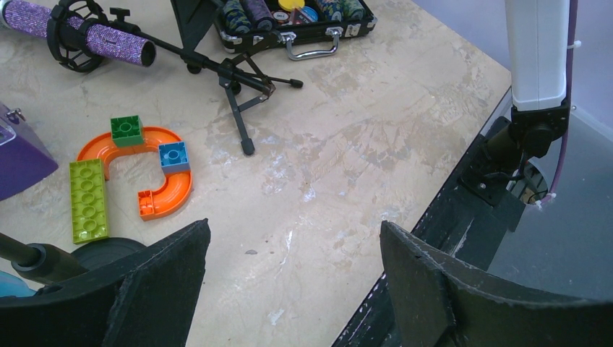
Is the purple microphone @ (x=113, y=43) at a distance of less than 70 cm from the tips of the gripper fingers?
yep
